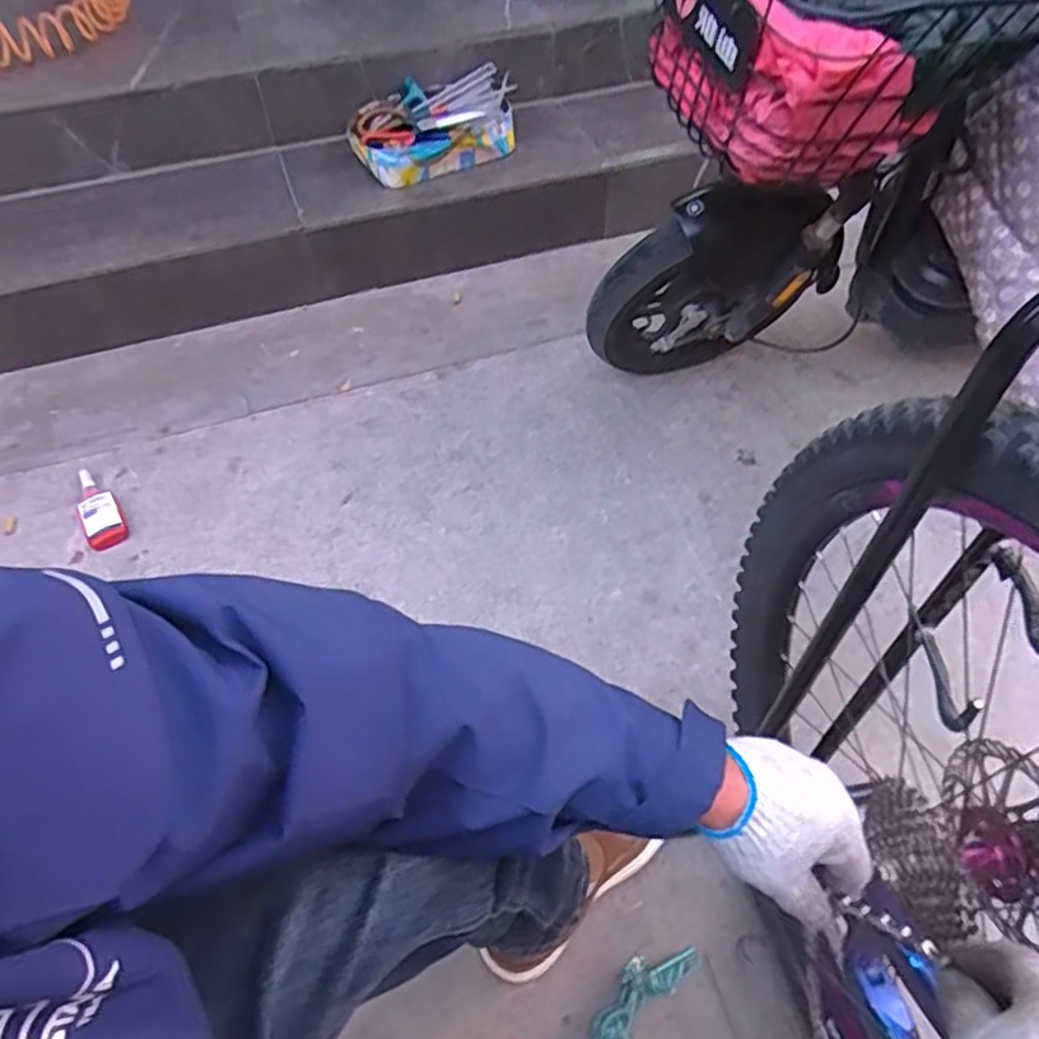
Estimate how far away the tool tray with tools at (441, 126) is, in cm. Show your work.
Edges: (347, 140), (515, 88)
Actual size ≈ 33.5 cm
Apparent size = √((515 - 347)² + (140 - 88)²) = 176 px
Focal length ≈ 750 px
Depth = focal length · actual size / apparent size = 750 · 33.5 / 176 = 142.8 cm
